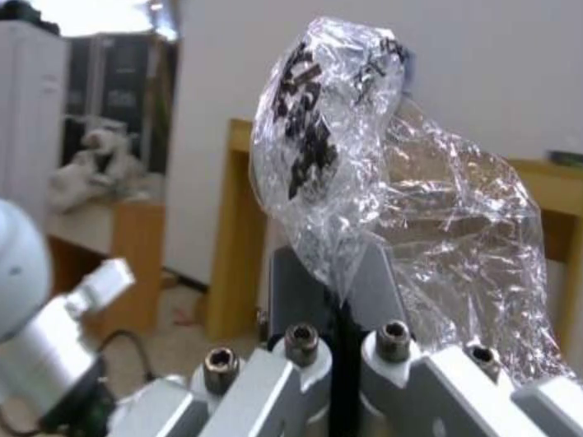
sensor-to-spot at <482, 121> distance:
1.75 meters
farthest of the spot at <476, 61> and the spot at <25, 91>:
the spot at <25, 91>
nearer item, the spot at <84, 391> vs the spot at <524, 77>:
the spot at <84, 391>
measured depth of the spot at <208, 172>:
2.62 meters
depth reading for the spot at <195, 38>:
2.71 meters
